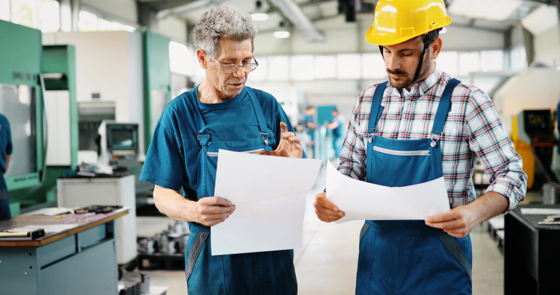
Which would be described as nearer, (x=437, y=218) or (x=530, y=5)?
(x=437, y=218)

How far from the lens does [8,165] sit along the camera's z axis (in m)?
4.16

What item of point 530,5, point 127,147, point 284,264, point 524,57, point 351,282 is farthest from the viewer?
point 524,57

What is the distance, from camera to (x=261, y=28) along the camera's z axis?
17.3 metres

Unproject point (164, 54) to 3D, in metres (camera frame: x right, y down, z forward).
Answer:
(-1.95, -1.58, 7.81)

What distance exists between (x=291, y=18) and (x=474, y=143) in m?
13.1

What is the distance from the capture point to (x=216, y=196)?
1.36 m

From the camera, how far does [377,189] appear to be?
1302 mm

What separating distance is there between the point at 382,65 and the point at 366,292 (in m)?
16.3

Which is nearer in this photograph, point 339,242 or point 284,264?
point 284,264

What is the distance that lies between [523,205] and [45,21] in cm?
846

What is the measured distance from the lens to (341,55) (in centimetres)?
1762

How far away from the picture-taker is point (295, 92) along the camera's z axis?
43.9ft

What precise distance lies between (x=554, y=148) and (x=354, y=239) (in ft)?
12.9

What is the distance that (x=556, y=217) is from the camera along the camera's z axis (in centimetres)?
271

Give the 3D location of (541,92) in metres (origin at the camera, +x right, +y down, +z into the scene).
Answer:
(5.24, -1.11, 9.25)

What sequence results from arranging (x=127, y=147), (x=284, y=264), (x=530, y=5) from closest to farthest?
(x=284, y=264)
(x=127, y=147)
(x=530, y=5)

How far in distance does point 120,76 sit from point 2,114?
3.31 meters

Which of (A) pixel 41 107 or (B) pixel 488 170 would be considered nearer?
(B) pixel 488 170

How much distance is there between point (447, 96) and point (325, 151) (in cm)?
1376

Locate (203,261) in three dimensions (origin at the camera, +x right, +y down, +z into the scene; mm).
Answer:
(-258, 387, 1559)

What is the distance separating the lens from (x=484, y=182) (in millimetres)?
8766

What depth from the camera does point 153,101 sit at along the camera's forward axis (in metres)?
7.57
